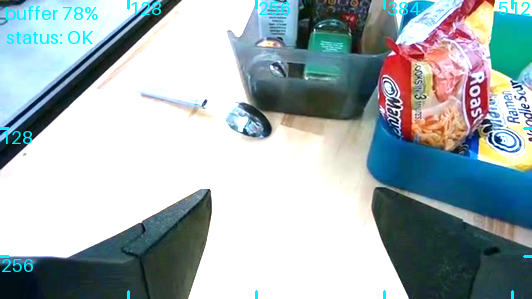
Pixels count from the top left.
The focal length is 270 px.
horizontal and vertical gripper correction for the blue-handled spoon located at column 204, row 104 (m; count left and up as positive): [0.08, 0.01]
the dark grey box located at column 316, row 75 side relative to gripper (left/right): right
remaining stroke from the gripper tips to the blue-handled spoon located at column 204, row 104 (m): 0.18
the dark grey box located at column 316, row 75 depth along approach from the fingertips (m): 0.14
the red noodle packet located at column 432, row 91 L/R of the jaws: right
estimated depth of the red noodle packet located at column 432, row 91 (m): 0.15
